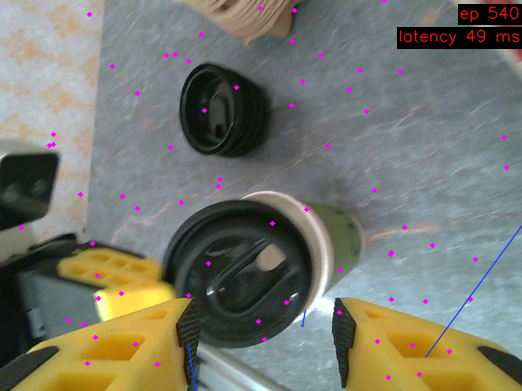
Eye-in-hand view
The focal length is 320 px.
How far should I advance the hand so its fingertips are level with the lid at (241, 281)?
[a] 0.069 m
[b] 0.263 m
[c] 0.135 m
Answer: [a] 0.069 m
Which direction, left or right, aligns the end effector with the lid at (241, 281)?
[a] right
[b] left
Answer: [b] left
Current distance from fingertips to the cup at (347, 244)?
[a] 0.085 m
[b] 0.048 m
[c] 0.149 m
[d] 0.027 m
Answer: [c] 0.149 m
